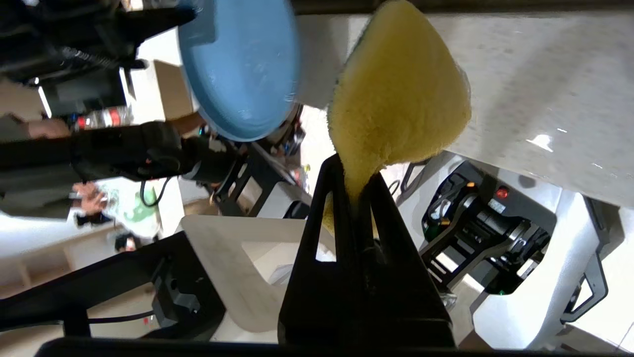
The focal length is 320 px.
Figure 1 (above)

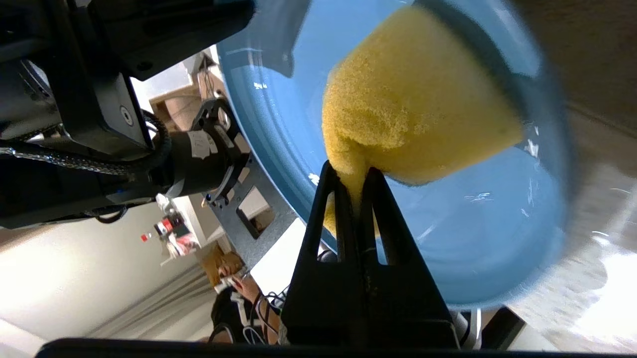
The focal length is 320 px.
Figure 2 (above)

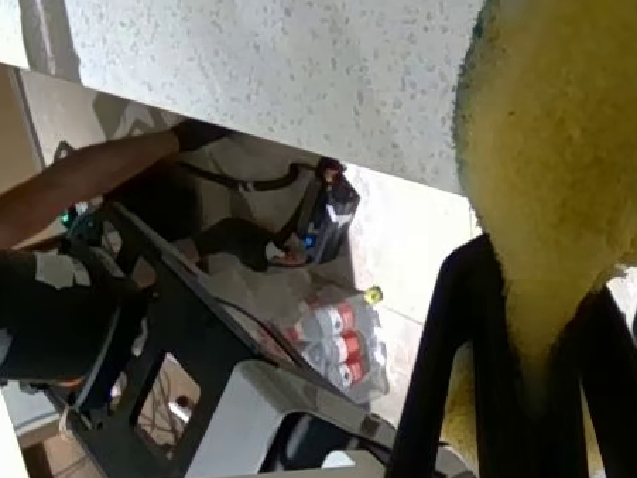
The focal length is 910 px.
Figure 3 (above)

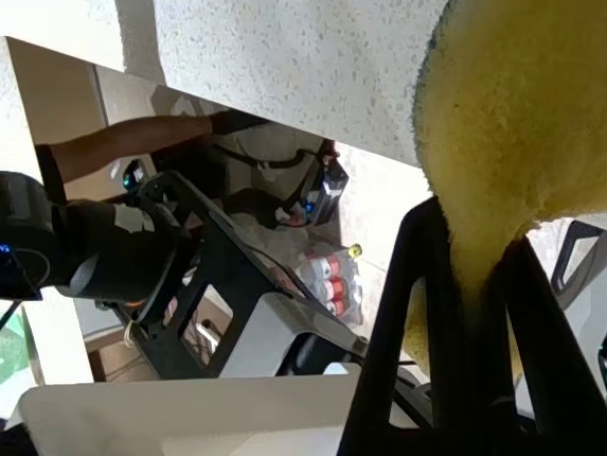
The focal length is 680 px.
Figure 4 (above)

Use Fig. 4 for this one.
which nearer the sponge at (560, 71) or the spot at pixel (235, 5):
sponge at (560, 71)
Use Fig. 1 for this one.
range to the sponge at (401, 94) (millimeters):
106
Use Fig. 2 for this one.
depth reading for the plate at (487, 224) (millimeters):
145
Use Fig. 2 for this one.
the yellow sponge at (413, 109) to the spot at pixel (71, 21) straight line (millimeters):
148
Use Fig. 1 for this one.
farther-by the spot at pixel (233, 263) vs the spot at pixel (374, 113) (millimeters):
179
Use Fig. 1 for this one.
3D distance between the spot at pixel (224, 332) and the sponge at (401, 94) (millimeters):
209
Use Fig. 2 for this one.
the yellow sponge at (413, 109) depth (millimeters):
103
